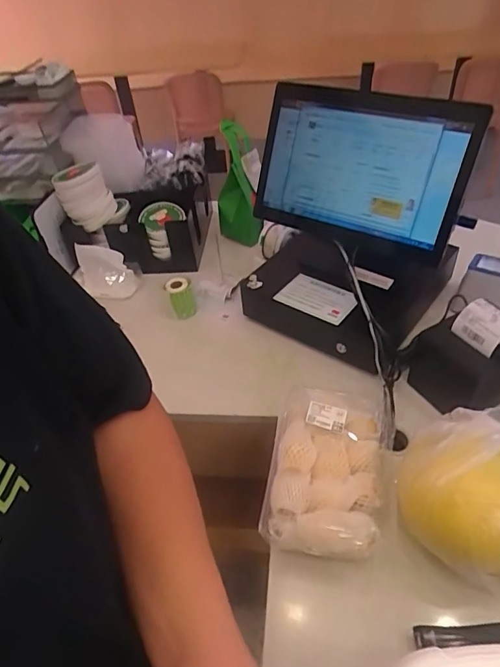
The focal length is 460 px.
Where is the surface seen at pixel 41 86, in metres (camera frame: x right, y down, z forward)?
(-0.409, -0.486, 0.906)

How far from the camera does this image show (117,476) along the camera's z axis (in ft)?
1.112

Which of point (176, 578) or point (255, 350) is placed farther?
point (255, 350)

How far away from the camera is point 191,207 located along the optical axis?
0.999 metres

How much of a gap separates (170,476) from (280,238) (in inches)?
26.80

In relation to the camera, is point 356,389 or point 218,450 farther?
point 218,450

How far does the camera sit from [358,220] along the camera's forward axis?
75.3 cm

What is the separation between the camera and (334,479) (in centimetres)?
66.7

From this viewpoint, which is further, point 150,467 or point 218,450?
point 218,450

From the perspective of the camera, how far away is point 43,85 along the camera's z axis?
90.4 cm

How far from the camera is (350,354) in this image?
0.844 meters

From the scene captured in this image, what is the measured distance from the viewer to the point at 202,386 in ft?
2.813

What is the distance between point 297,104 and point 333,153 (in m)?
0.087

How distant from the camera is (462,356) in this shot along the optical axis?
72.1 centimetres

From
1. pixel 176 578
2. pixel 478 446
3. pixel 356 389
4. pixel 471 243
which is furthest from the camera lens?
pixel 471 243

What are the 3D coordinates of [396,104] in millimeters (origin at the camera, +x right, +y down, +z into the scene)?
(188, -293, 590)

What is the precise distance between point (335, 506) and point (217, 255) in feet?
2.002

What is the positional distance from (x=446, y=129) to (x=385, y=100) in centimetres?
8.7

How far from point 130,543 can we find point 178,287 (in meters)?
0.650

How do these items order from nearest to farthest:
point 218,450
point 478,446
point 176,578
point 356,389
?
point 176,578 → point 478,446 → point 356,389 → point 218,450

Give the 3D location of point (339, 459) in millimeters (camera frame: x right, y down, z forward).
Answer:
(133, 189, 687)

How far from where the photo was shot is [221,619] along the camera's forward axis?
0.284 meters

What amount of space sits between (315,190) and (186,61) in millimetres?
466
